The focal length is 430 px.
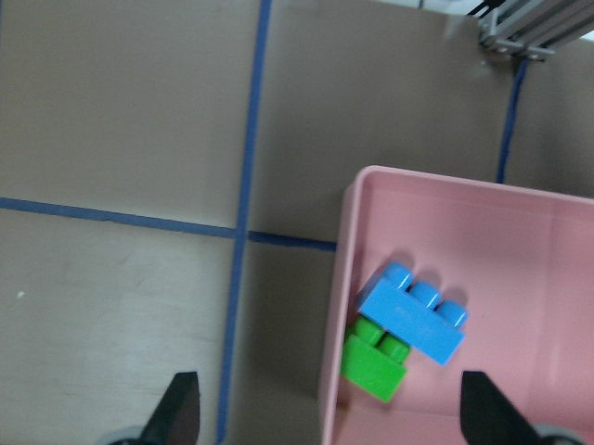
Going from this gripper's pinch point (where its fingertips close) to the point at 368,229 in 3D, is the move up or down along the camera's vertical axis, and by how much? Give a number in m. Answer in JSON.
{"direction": "up", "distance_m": 0.053}

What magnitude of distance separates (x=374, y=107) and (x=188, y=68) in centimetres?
17.7

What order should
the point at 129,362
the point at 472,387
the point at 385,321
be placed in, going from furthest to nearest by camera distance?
the point at 129,362 > the point at 385,321 > the point at 472,387

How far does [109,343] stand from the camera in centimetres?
41.1

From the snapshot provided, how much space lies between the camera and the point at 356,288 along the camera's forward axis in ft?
1.37

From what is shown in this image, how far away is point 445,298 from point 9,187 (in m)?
0.42

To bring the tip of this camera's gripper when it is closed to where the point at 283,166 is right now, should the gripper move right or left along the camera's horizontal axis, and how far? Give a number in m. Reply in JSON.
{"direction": "left", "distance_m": 0.027}

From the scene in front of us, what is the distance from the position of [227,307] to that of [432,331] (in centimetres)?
19.2

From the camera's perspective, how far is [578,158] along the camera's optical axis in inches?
16.64

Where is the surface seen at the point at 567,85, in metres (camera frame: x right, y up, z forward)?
(0.261, 0.135, 0.417)

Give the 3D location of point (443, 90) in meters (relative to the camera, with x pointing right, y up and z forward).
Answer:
(0.137, 0.128, 0.411)

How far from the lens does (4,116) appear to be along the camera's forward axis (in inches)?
15.35

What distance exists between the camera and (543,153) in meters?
0.42

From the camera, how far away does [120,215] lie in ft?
1.32

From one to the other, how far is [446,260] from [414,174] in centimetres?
14.4

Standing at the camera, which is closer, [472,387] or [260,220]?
[472,387]

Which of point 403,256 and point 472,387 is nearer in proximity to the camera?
point 472,387

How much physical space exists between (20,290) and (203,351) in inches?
7.09

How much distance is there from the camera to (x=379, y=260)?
0.42 m

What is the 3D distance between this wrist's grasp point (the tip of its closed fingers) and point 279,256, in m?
0.26

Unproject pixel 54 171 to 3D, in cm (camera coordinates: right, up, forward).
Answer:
(-22.6, 4.9, 39.6)

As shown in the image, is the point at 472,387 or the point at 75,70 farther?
the point at 75,70

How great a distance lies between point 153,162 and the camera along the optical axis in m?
0.40

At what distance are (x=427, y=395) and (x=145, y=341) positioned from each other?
0.28 meters

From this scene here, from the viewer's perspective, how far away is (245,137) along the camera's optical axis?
40.4cm

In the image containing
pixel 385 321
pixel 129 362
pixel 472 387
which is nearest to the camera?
pixel 472 387

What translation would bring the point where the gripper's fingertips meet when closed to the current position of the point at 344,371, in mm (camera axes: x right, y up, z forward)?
(29, -76, 230)
